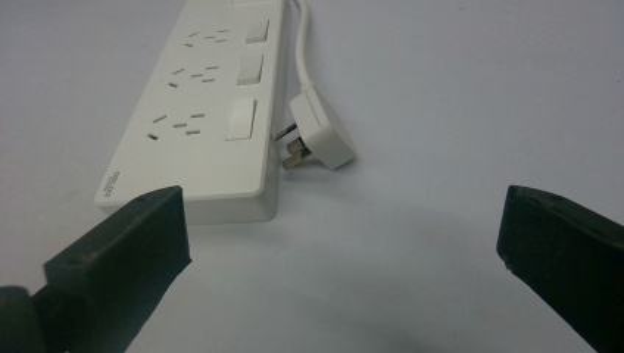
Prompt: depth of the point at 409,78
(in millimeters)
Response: 213 mm.

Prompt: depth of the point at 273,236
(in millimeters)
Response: 158 mm.

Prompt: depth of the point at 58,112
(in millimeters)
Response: 244 mm.

